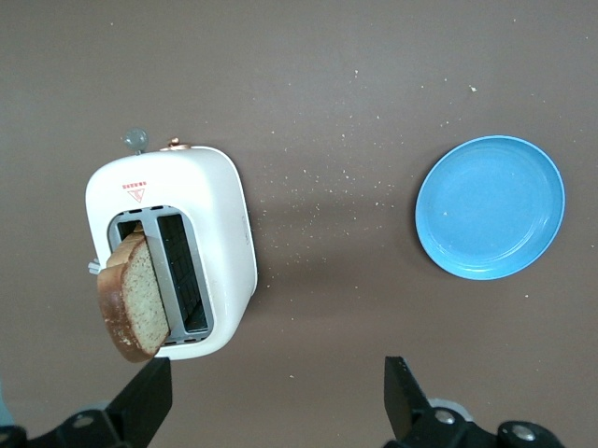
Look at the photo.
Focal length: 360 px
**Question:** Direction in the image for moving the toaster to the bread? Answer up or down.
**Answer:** down

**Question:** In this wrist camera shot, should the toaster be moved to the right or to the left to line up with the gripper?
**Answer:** right

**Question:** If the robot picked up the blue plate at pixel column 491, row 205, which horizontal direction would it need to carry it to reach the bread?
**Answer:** left

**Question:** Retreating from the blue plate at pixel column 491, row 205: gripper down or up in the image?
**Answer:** down

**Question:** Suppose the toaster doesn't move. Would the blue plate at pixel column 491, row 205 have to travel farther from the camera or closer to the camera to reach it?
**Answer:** closer

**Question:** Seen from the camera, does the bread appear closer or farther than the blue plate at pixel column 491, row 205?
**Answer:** closer

